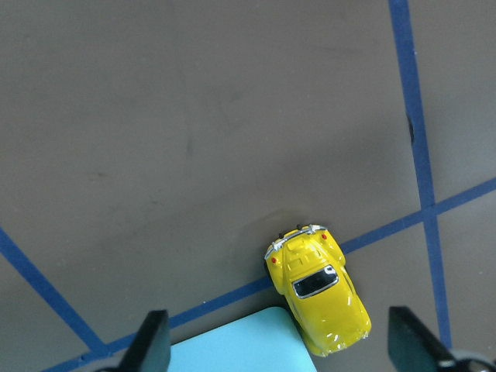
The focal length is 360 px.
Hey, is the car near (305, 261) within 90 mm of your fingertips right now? yes
